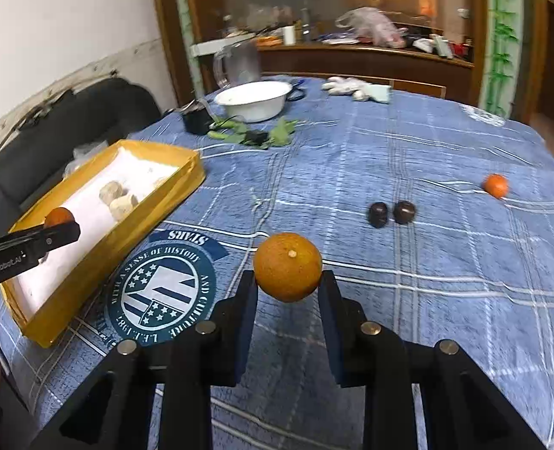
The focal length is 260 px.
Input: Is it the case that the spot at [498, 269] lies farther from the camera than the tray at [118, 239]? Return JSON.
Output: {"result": false}
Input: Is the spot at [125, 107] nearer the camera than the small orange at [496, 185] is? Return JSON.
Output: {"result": false}
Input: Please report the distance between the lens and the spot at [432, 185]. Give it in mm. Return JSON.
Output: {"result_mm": 290}
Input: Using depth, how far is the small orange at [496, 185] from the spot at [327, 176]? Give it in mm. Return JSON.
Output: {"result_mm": 228}
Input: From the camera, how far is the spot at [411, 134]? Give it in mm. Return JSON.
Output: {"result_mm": 397}
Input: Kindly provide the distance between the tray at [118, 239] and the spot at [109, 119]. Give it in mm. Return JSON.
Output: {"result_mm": 1092}
